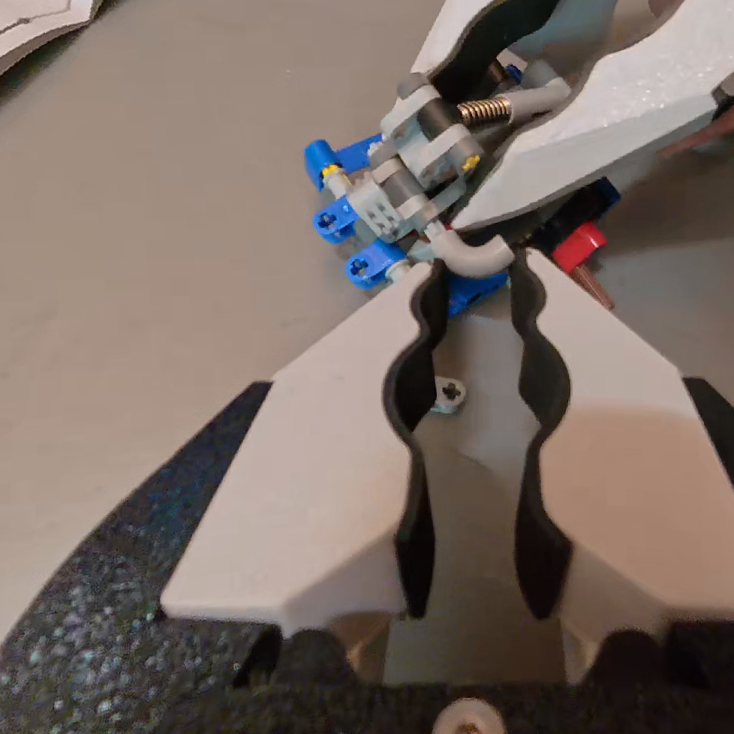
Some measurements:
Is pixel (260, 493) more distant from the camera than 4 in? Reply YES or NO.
NO
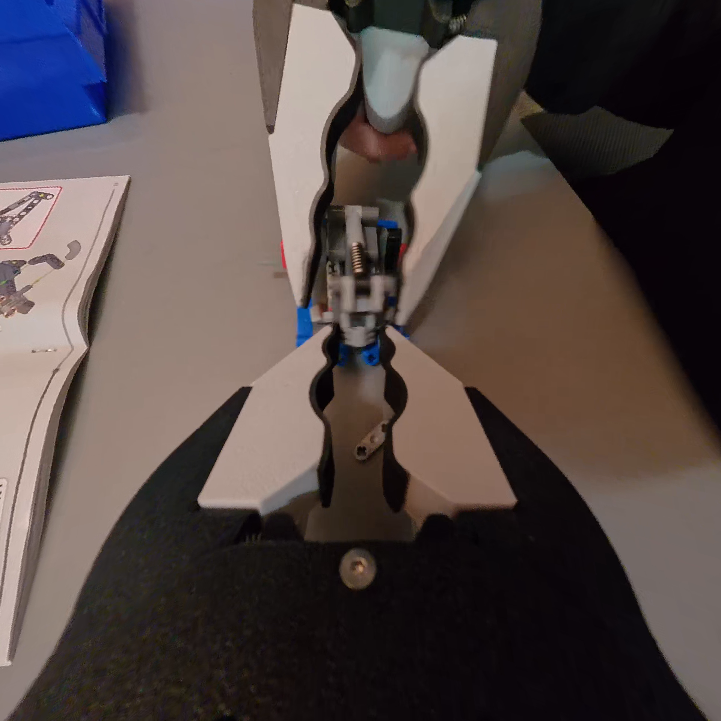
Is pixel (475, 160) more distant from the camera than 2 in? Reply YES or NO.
YES
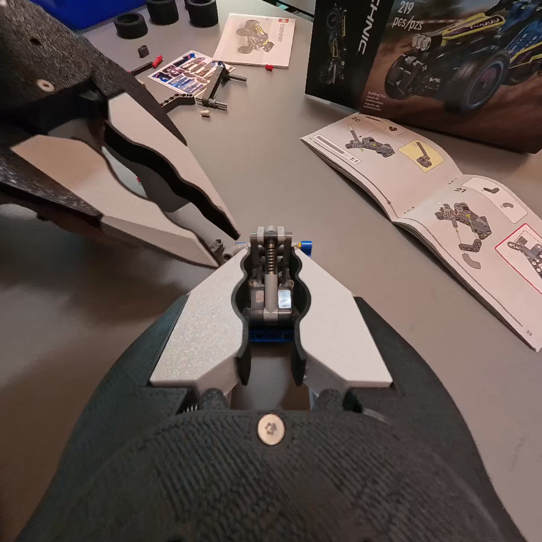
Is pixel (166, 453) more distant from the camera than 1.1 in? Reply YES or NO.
YES
